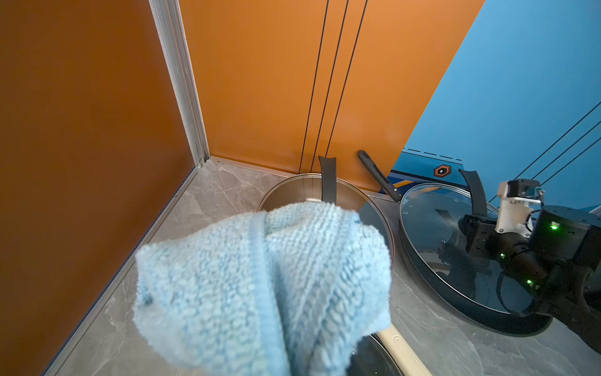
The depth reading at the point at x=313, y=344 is 65 millimeters.
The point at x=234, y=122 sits 637 millimeters from the camera.
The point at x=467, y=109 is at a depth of 498 millimeters.
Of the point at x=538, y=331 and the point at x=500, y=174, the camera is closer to the point at x=538, y=331.
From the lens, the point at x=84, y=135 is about 357 millimeters away.
